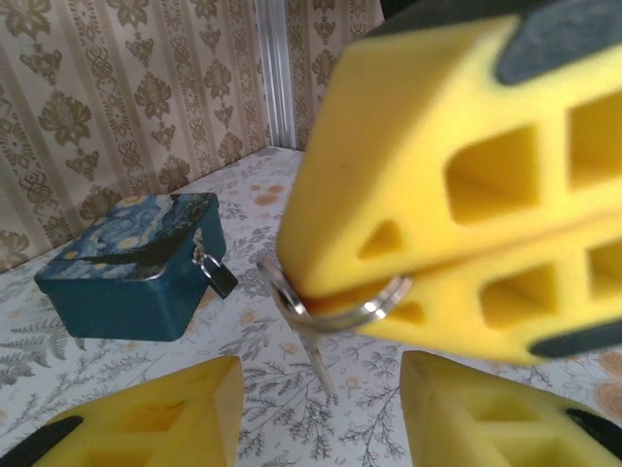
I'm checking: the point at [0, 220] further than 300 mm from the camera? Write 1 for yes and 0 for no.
1
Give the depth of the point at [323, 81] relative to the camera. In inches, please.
Around 30.1 in.
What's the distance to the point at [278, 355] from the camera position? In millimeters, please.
Around 348 mm.
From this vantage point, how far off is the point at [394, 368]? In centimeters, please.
Around 32.9 cm.
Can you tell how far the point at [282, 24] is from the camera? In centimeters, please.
Around 74.9 cm.
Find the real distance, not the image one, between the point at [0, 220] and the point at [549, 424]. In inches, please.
Around 24.0 in.
